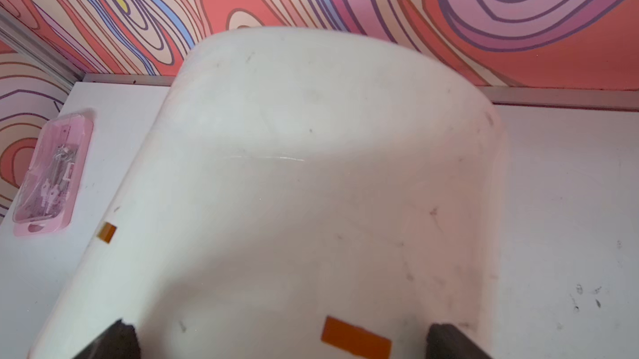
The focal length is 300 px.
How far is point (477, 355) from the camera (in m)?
0.08
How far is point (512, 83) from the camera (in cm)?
36.7
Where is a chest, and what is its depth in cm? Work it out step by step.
Position in the image: (314, 182)
Opposite edges: (123, 180), (485, 340)
Apparent size = √((485 − 123)² + (340 − 180)²) = 396 px
Actual size ≈ 15.5 cm
Distance from the camera = focal length × actual size ÷ apparent size = 300 × 15.5 ÷ 396 = 11.7 cm
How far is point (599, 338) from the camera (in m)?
0.25
